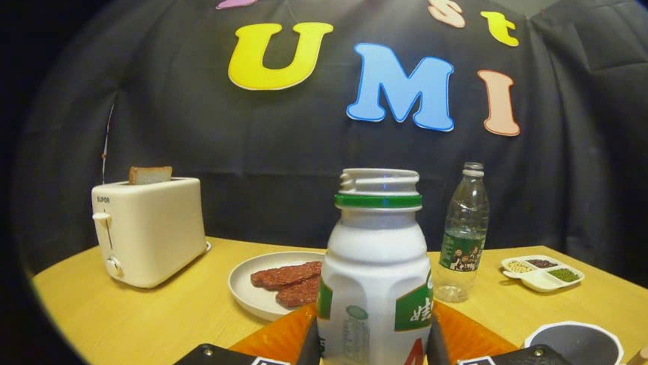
What depth does the camera see the point at [474, 171] at?
A: 0.180 metres
B: 0.120 metres
C: 0.270 metres
C
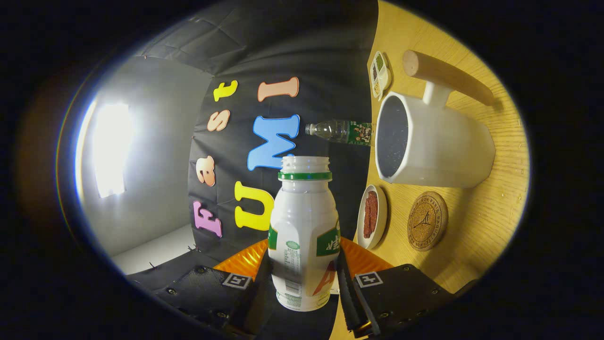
What depth does the camera see the small divided tray seen at [380, 74] at?
A: 1.012 metres
B: 1.778 metres
C: 0.576 metres
D: 0.328 metres
D
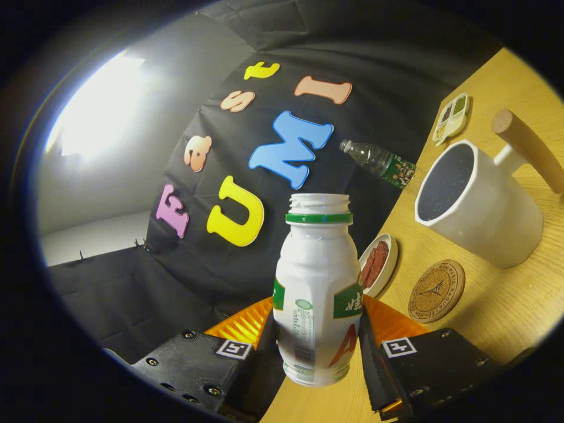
What depth does the camera see the round cork coaster seen at [436, 292] at?
A: 0.160 metres
B: 0.083 metres
A
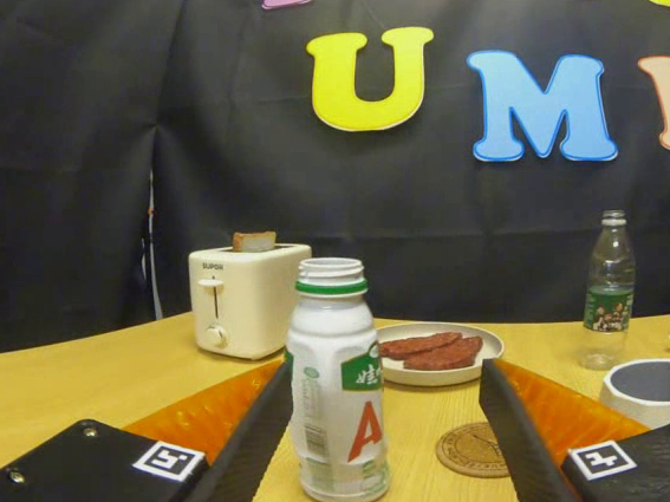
What depth does the camera see the white cup seen at [662, 395] at?
A: 0.058 metres
B: 0.171 metres
C: 0.292 metres
D: 0.100 metres
B
